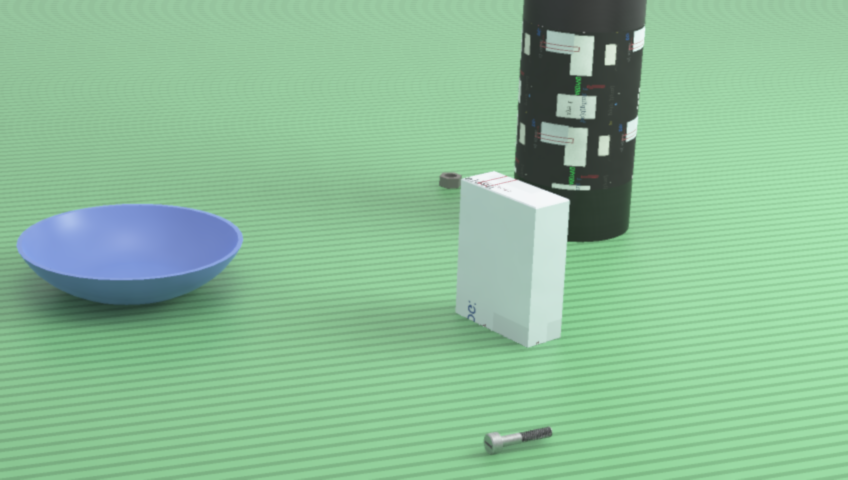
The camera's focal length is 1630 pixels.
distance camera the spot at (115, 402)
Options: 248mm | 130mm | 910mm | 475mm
910mm
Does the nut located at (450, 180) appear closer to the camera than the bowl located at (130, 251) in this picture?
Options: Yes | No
No
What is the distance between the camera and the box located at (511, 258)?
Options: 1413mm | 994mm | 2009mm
994mm
